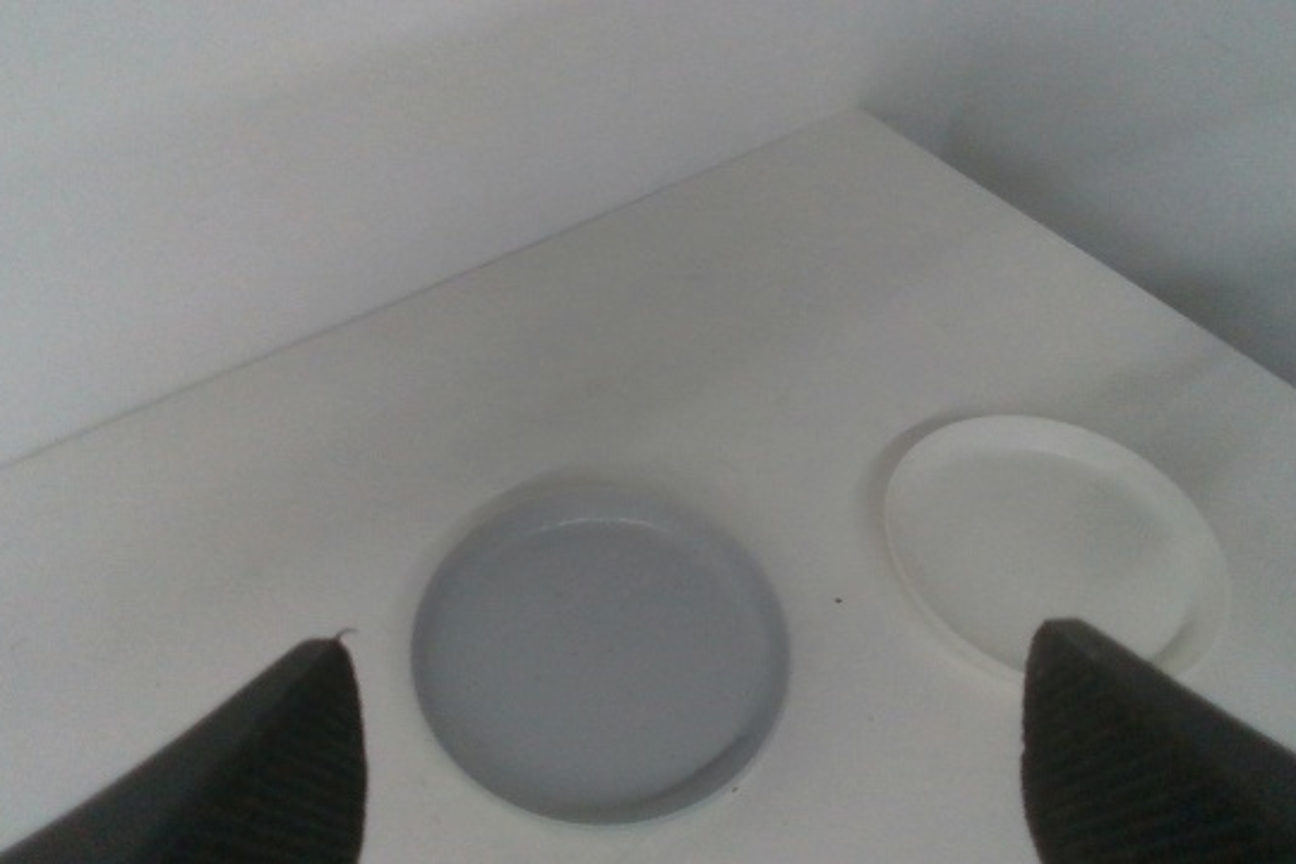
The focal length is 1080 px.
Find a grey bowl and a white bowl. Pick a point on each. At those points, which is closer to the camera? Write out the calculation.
Grey bowl: pixel (598, 666), depth ~ 54.9 cm
White bowl: pixel (1050, 538), depth ~ 61.7 cm
Depths: 54.9 < 61.7
Closer: grey bowl
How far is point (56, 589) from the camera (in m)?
0.56
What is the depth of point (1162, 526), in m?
0.63
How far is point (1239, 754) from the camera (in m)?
0.09
